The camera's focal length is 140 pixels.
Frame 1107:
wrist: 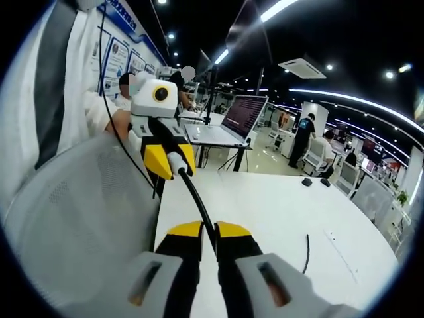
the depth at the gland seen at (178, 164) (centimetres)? 15.6 cm
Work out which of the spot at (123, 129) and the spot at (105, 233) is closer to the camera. The spot at (105, 233)
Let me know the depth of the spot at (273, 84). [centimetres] 472.5 cm
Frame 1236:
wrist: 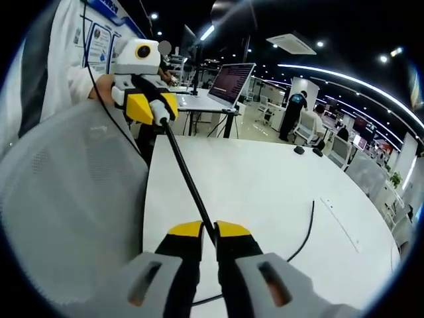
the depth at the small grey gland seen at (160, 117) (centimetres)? 14.1 cm
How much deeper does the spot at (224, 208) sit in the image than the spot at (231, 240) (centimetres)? 23.9 cm
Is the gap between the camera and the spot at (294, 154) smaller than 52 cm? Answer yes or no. No
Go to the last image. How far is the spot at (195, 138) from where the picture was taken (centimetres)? 62.5 cm
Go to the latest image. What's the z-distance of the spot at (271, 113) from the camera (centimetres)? 413.7 cm
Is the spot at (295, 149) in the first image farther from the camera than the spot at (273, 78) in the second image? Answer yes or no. No
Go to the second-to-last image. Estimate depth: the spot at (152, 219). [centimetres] 33.3 cm
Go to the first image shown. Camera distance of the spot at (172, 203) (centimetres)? 40.7 cm
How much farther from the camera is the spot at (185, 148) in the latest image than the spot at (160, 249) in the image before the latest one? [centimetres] 46.3 cm
